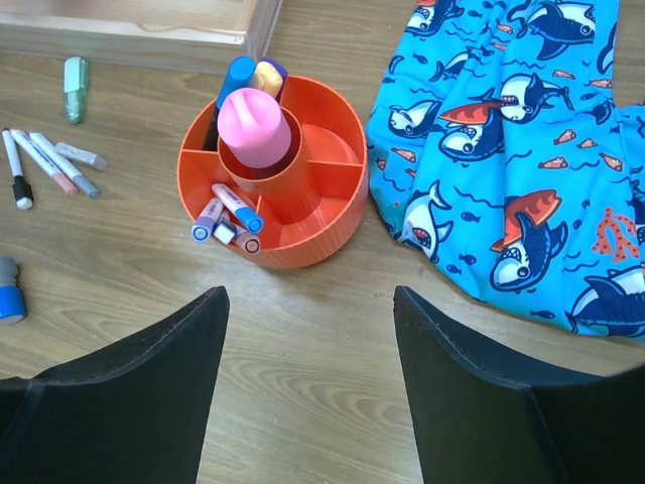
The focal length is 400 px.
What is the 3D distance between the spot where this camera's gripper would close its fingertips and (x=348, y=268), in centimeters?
22.1

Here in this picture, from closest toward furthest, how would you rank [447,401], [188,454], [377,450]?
[447,401] < [188,454] < [377,450]

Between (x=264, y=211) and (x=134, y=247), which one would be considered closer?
(x=264, y=211)

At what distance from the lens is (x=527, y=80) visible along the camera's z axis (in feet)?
1.163

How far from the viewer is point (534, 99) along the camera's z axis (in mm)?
346

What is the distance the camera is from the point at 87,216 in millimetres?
422

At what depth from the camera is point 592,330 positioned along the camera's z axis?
30.7 cm

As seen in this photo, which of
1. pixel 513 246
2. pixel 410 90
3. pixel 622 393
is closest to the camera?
pixel 622 393

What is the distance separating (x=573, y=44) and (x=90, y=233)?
516mm

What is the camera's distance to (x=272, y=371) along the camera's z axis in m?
0.353

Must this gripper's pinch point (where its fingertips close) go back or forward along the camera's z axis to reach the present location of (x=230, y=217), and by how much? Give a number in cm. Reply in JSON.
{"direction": "forward", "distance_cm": 15.7}

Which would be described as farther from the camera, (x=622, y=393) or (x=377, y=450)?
(x=377, y=450)

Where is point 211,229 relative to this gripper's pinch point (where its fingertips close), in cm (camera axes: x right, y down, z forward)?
(-6.8, -2.9, 10.7)

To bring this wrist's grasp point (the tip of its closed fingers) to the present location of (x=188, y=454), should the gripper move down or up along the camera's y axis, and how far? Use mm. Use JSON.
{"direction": "down", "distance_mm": 37}

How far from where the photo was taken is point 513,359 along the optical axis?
0.080 metres

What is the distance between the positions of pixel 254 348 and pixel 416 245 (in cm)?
17.3

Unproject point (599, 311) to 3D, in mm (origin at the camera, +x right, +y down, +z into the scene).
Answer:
(206, 50, 294)

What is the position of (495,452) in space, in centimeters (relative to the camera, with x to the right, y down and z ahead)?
(2.8, 3.4, 6.5)

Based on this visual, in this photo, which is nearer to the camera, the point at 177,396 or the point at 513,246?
the point at 177,396

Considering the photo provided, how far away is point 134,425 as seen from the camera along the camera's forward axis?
7.6 centimetres

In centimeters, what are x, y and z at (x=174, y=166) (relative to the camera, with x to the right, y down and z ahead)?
(-16.1, -8.3, 42.3)

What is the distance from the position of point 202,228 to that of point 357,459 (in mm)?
227

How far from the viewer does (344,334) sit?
0.353 metres

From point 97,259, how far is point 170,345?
14.62 inches

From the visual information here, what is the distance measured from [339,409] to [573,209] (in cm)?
25.2

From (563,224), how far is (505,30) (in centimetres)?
21.8

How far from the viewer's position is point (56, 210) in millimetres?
429
